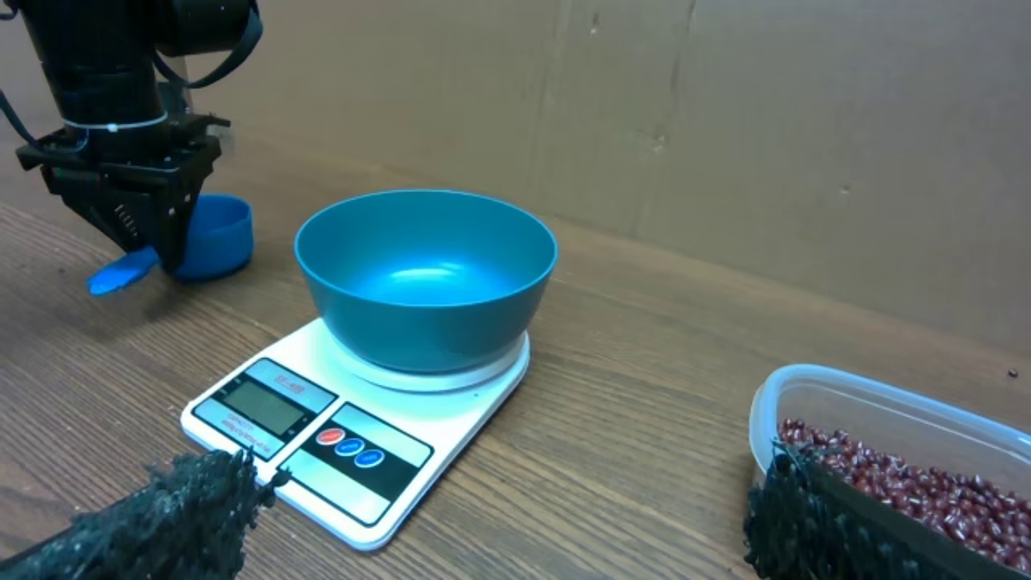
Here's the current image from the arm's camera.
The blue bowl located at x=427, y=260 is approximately 134 mm in width.
